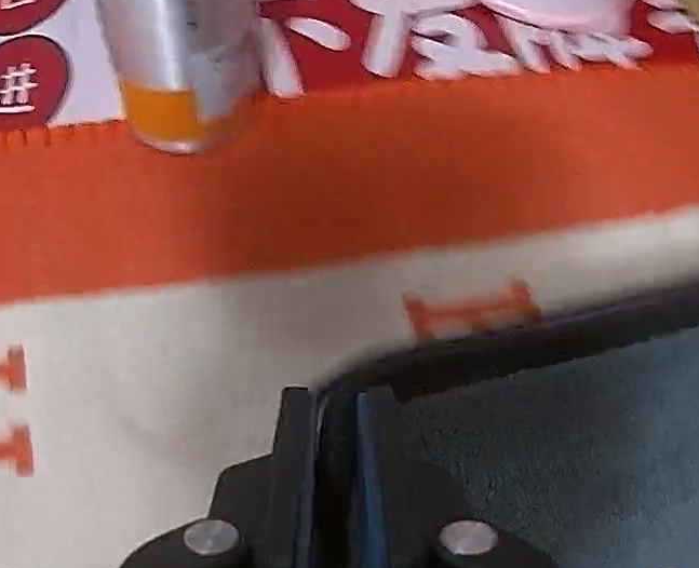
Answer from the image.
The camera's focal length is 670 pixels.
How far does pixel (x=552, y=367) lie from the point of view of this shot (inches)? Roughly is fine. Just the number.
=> 8
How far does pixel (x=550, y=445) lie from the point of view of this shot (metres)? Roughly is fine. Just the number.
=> 0.19
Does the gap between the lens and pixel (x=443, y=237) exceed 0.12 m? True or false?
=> True.
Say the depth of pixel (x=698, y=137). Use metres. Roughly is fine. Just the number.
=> 0.27
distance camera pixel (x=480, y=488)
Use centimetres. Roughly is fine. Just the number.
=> 18
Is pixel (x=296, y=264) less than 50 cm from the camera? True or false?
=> True.
